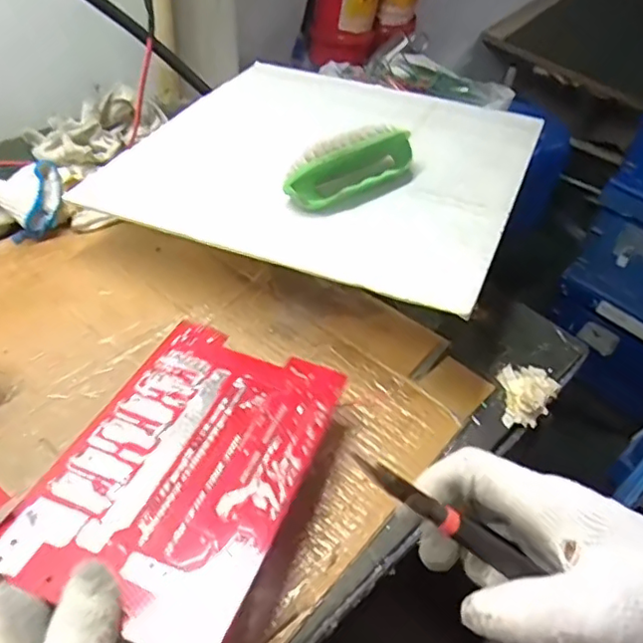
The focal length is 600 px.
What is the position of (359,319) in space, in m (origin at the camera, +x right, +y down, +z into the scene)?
(0.032, -0.002, 0.494)

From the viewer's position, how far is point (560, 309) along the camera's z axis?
1.454 m

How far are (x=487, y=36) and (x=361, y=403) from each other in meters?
1.804

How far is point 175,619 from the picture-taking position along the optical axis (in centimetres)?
27.6

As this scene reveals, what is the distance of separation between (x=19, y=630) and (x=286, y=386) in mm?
195

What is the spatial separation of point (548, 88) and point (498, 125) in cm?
140.3

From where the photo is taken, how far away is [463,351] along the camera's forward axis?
481 mm

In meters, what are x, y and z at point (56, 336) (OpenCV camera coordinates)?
(-0.203, 0.012, 0.454)

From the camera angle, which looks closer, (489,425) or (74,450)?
(74,450)

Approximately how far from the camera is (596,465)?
1366 mm

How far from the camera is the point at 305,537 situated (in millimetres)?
362

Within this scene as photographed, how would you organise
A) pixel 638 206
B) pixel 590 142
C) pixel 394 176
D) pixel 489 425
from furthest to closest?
pixel 590 142, pixel 638 206, pixel 394 176, pixel 489 425

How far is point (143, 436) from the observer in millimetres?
351

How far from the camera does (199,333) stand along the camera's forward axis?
1.381 feet

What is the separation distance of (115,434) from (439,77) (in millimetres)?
888

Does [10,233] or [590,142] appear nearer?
[10,233]

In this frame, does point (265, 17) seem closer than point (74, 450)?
No

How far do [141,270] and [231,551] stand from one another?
291 millimetres

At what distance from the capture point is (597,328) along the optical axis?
4.519 feet

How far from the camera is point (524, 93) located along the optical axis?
6.183 ft

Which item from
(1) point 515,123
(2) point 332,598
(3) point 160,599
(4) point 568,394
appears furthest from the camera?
(4) point 568,394

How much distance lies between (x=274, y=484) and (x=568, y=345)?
29.7cm

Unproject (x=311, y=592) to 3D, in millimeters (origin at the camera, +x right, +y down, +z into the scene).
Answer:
(-6, 154, 338)
